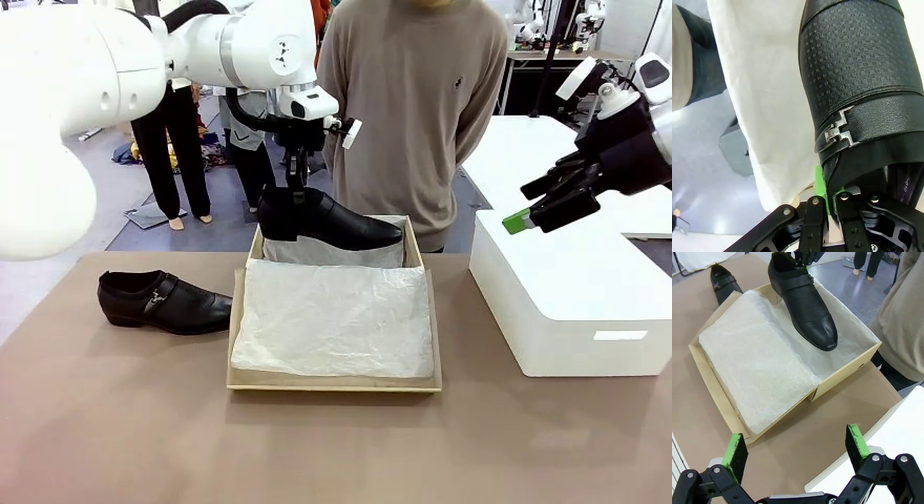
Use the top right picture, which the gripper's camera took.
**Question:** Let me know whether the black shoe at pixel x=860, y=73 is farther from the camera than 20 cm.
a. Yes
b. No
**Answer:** b. No

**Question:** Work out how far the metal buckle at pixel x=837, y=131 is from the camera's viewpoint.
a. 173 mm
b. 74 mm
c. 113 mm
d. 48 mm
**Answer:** c. 113 mm

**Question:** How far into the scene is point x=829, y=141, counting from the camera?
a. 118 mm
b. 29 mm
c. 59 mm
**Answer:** a. 118 mm

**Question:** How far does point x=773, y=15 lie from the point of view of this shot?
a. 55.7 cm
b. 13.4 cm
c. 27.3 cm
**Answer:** c. 27.3 cm

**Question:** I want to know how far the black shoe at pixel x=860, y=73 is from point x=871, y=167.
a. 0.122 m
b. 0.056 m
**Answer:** b. 0.056 m

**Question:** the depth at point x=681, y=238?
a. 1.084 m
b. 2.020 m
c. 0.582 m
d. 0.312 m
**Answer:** b. 2.020 m

